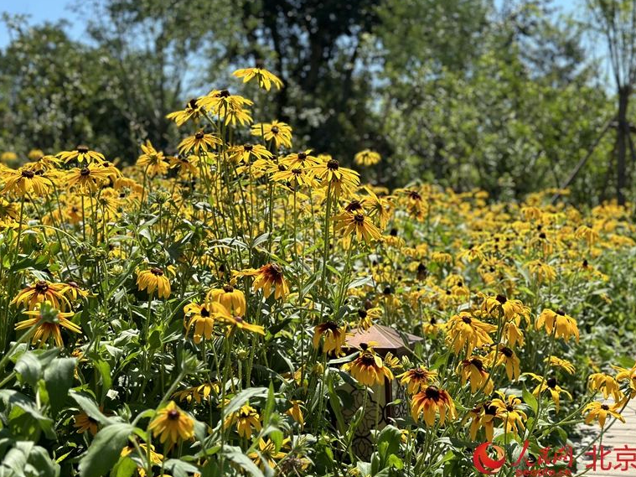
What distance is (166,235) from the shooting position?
2695mm

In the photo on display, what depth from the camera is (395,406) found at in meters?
2.50

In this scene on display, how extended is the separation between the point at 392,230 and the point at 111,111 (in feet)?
49.4

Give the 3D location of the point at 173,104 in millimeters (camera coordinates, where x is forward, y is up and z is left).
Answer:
(16641, 3118, 3351)

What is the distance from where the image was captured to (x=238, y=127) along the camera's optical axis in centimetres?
515

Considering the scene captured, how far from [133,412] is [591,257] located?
4.03 m

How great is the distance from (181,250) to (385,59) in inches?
614

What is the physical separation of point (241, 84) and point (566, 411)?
40.5 feet

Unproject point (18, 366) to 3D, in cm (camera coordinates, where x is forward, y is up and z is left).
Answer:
(146, -26, 61)

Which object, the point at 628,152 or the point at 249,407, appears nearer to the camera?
the point at 249,407

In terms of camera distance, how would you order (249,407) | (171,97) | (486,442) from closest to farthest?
(249,407) → (486,442) → (171,97)

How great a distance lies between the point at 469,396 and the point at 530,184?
849 centimetres

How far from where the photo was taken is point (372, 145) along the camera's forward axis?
56.1 ft

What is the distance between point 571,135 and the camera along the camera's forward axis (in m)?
10.3

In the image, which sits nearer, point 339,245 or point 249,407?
point 249,407

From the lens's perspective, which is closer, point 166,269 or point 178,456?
point 178,456

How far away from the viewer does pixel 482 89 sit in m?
12.4

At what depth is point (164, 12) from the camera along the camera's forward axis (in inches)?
621

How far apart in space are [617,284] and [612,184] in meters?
5.76

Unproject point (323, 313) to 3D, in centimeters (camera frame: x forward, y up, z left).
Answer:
(224, -23, -2)

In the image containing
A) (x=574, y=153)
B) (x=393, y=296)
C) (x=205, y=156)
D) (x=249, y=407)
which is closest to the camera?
(x=249, y=407)

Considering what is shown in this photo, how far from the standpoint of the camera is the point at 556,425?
6.72 ft

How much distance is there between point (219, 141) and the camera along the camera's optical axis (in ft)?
8.15
